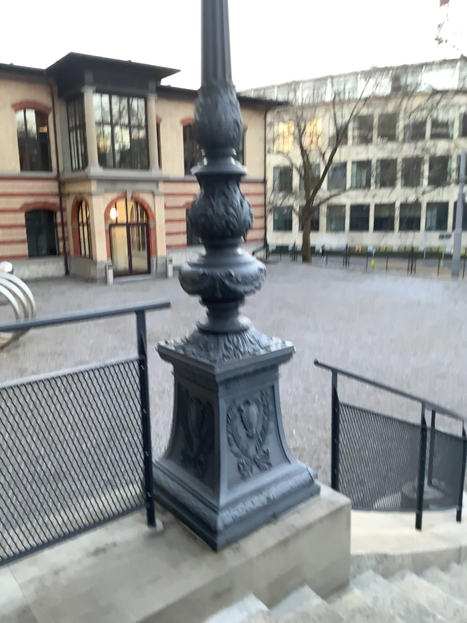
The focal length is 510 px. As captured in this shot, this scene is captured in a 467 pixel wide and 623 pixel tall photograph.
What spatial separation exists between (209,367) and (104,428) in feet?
1.60

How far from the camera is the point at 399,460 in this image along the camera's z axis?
340 centimetres

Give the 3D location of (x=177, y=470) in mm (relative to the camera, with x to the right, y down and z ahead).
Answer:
(-255, 765, 2389)

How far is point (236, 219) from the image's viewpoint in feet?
7.00

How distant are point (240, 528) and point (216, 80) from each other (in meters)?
1.88

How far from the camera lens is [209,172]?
2.12 metres

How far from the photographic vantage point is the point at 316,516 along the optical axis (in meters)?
2.34

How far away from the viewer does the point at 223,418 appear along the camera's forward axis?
224 cm

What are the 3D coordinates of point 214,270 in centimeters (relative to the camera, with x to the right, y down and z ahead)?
(-8, -14, 215)

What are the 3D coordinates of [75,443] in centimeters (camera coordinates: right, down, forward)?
(-61, 54, 202)

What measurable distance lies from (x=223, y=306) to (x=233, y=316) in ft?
0.25

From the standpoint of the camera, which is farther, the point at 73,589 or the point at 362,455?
the point at 362,455

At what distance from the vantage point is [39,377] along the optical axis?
6.20 feet

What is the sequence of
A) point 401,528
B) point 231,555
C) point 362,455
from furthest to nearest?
point 401,528
point 362,455
point 231,555

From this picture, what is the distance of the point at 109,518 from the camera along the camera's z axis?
2293 mm

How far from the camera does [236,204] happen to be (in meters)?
2.15

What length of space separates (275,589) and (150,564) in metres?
0.58

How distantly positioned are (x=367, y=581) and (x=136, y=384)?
1652mm

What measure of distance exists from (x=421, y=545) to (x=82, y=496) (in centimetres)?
237

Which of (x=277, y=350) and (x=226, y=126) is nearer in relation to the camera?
(x=226, y=126)

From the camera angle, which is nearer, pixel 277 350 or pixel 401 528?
pixel 277 350

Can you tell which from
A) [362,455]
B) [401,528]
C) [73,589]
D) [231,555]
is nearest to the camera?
[73,589]

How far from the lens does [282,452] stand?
8.10 feet
